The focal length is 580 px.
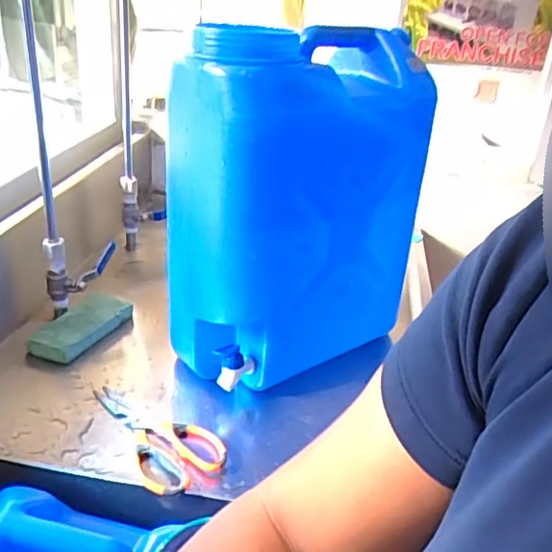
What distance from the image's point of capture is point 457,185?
48.50 inches

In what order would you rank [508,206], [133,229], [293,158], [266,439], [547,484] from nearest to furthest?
[547,484] → [293,158] → [266,439] → [133,229] → [508,206]

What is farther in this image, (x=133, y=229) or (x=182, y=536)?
(x=133, y=229)

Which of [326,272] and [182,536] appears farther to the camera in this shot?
[326,272]

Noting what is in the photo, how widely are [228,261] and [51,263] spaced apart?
0.321 meters

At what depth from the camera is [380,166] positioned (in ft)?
2.244

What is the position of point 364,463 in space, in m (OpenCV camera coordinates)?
(0.048, 0.100, 0.311)

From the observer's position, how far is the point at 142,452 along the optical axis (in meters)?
0.633

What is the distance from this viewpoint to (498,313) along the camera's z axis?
248 mm

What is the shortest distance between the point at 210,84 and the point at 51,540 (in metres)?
0.436

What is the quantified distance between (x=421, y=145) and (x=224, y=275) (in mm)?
303

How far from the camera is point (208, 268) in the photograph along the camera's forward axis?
0.632 metres

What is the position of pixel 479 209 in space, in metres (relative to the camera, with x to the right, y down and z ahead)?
(0.428, -0.141, 1.225)

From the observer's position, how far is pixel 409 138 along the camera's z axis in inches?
27.74

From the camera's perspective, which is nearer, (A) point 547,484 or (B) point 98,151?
(A) point 547,484

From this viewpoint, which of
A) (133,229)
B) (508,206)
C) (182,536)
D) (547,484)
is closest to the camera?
(547,484)

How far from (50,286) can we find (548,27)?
175.9cm

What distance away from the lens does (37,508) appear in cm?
53.6

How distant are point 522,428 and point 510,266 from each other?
69mm

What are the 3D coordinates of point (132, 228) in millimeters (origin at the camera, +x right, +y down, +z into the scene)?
(-263, -87, 1066)

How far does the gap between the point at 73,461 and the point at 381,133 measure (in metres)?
0.499

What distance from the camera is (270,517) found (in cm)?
36.3

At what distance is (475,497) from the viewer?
24.9 centimetres
